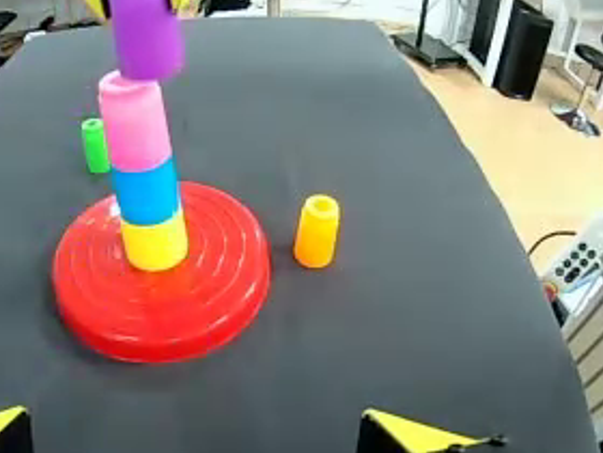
closer: the orange cylinder at (x=317, y=231) or the purple cylinder at (x=145, y=22) ... purple cylinder
point-to-point distance the purple cylinder at (x=145, y=22)–the orange cylinder at (x=317, y=231) (cm) ... 20.2
distance camera to the pink cylinder at (x=132, y=121) (cm) ... 24.0
line length the pink cylinder at (x=132, y=121) to pixel (x=507, y=430) (cm) ... 32.3
distance camera to pixel (x=526, y=214) (cm) ... 155.5
pixel (x=492, y=80) camera depth (cm) ... 228.5
pixel (x=526, y=214) → pixel (x=248, y=52) length (cm) ... 130.0
